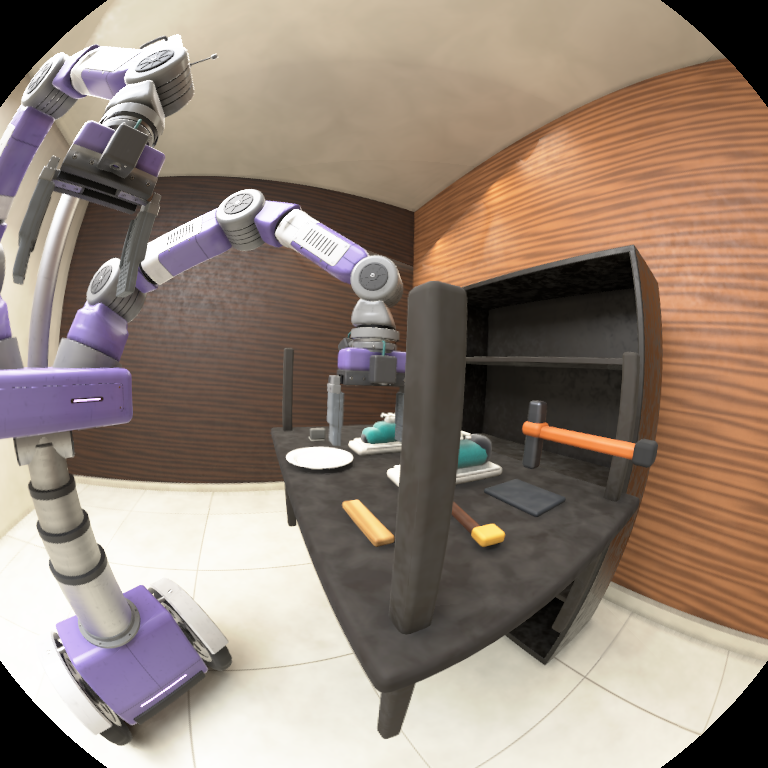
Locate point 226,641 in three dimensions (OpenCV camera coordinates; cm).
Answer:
(-43.6, 71.2, 47.0)

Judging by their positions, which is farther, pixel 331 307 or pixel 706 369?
pixel 331 307

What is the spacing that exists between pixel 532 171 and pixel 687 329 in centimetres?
125.6

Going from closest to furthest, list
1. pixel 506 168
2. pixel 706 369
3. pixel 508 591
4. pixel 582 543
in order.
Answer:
pixel 508 591
pixel 582 543
pixel 706 369
pixel 506 168

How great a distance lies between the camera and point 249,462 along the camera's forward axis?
6.539 feet

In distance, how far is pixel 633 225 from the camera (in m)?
0.774

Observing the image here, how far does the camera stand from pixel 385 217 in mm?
2341

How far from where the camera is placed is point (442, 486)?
187mm

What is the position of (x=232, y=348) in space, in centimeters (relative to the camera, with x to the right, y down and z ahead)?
(-111.8, -26.2, 189.3)

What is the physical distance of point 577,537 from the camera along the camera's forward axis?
0.322 m

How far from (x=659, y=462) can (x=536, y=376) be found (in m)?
0.681

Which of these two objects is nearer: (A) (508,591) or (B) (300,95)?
(A) (508,591)

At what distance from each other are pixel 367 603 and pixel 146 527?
1.816m

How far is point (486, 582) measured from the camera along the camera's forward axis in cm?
26.1

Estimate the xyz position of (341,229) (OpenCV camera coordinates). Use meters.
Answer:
(-0.363, -1.321, 2.177)

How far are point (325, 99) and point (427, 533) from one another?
2000 millimetres

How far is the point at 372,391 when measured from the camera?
2409mm

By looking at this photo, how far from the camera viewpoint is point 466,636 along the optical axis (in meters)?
0.182

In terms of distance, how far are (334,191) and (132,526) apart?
298.1 centimetres

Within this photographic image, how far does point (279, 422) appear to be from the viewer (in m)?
2.085

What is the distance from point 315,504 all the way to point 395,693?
33.5 centimetres

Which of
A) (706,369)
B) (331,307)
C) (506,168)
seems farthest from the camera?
(331,307)

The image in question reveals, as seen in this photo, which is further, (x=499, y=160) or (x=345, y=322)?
(x=345, y=322)
